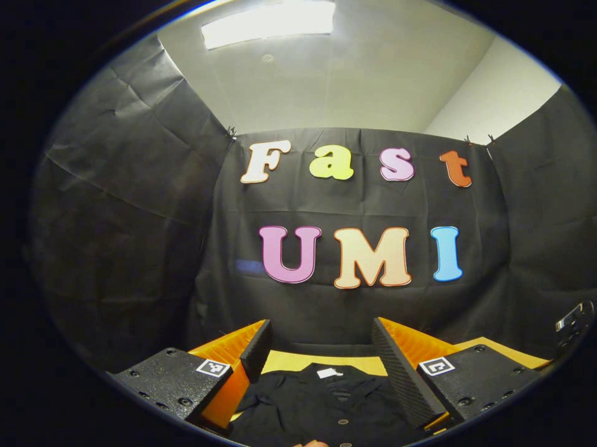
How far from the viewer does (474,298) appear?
550mm

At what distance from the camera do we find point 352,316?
722 millimetres

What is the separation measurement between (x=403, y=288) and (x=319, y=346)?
0.474 meters

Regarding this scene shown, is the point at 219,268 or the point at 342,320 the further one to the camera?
the point at 219,268

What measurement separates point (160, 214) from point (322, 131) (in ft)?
3.231

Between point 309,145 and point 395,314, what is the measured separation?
3.486ft

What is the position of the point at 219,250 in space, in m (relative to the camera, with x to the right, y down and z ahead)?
(-0.435, 0.165, 1.014)

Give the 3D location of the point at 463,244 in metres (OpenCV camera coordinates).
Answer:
(0.720, 0.107, 0.639)

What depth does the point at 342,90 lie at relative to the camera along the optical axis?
1.609 metres

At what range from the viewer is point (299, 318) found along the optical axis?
787 mm

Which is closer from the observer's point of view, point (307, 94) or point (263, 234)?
point (263, 234)

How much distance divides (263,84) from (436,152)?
76.46 inches

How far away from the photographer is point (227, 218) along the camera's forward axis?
1077mm

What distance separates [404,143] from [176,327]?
1553mm

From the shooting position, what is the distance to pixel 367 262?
76.3 centimetres

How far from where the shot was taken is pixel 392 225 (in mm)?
783

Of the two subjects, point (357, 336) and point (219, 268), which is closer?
point (357, 336)

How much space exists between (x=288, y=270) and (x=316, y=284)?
0.475 feet

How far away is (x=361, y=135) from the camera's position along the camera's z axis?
0.965m

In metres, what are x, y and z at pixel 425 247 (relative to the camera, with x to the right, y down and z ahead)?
(0.534, 0.116, 0.709)

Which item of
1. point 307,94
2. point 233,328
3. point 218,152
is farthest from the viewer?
point 307,94

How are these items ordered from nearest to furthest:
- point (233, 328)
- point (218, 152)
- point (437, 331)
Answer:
point (437, 331) → point (233, 328) → point (218, 152)

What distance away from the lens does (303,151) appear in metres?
1.031
